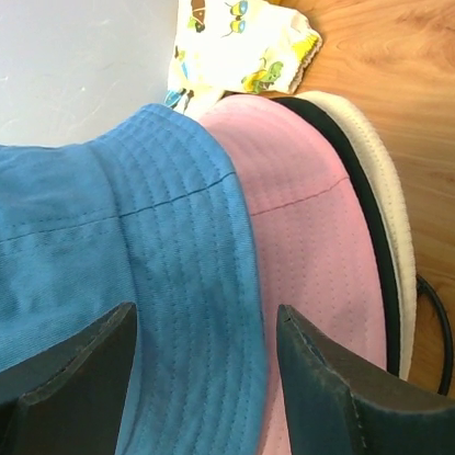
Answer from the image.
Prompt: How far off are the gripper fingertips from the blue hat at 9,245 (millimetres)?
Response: 74

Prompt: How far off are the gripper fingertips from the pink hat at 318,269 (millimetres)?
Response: 56

